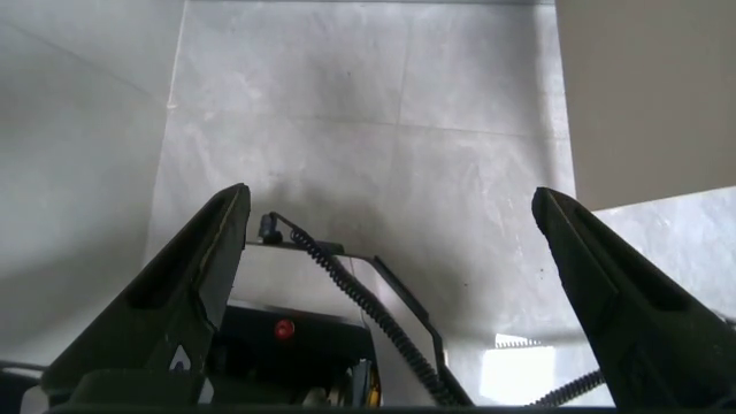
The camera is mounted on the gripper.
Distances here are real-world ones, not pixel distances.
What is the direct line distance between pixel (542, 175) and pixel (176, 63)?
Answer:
865 millimetres
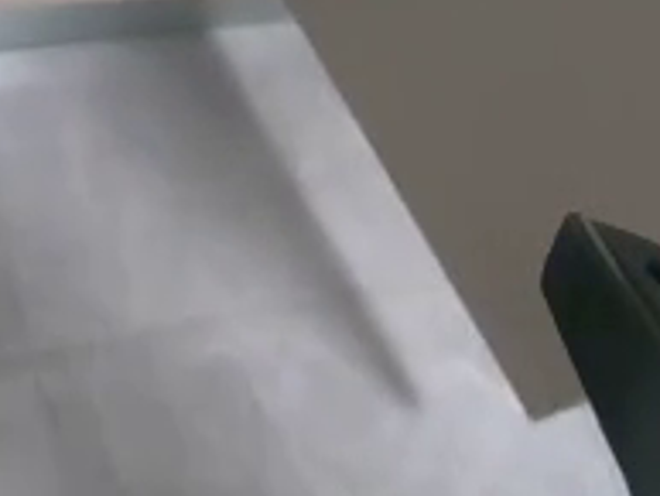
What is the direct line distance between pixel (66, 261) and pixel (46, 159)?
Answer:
90 millimetres
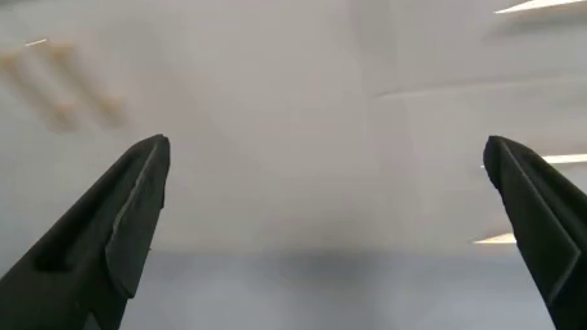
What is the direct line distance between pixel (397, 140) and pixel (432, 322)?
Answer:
448 millimetres
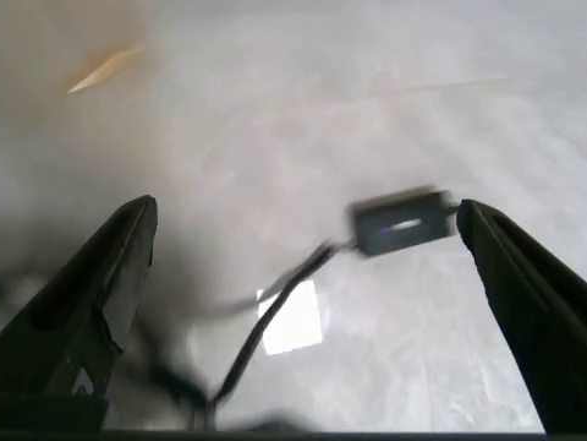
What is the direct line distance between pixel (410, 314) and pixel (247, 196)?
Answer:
417 millimetres
